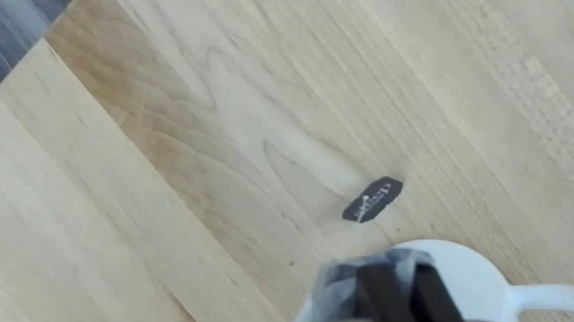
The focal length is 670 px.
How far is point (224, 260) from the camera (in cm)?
34.4
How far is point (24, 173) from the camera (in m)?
0.356
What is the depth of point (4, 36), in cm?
132.3
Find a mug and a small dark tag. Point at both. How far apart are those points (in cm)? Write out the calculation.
Mug: at (467, 272), depth ~ 28.4 cm
Small dark tag: at (373, 200), depth ~ 31.4 cm
Difference across the image ~ 4.9 cm
Depth difference = 31.4 - 28.4 = 3.0 cm
Straight-line distance = sqrt(difference across the image**2 + depth difference**2) = sqrt(4.9**2 + 3.0**2) = 5.7 cm
